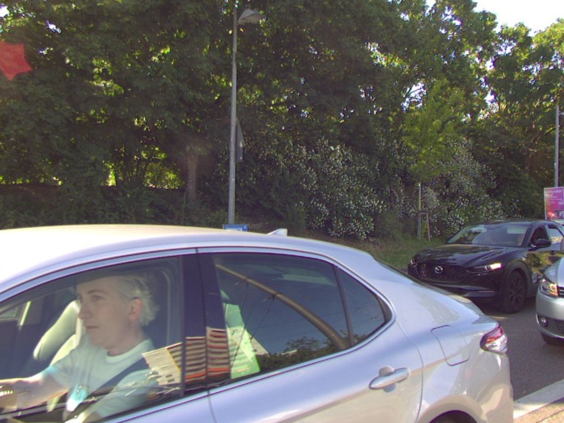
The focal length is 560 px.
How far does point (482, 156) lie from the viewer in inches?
1221

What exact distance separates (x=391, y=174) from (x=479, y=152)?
309 inches

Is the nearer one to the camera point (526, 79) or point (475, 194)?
point (475, 194)

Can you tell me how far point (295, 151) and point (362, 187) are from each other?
11.9ft

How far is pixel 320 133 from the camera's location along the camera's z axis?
2302 centimetres

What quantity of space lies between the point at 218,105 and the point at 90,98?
12.0ft

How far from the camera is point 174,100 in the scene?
13.5 m

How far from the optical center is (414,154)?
23.5m

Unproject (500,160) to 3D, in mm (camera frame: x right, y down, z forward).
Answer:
(11624, -2602, 30860)

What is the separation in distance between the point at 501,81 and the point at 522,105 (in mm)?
7328

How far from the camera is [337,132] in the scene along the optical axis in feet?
77.6

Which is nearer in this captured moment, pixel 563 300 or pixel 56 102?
pixel 563 300

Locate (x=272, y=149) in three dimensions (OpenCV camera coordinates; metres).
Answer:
(-0.37, -2.10, 19.82)

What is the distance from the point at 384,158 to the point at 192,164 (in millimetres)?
11836

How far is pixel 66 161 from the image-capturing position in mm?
13010

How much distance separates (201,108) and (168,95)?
200cm

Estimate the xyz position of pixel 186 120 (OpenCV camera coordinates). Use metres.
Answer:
(-2.84, -2.58, 16.31)

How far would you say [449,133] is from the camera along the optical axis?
27359 millimetres

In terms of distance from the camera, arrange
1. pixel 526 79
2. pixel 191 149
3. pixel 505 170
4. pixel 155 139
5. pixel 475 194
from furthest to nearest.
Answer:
pixel 526 79
pixel 505 170
pixel 475 194
pixel 155 139
pixel 191 149

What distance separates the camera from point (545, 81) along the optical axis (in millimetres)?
27662

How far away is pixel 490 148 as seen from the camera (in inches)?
1332

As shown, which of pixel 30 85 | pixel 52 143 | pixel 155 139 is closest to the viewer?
pixel 30 85

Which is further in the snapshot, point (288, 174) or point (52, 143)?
point (288, 174)
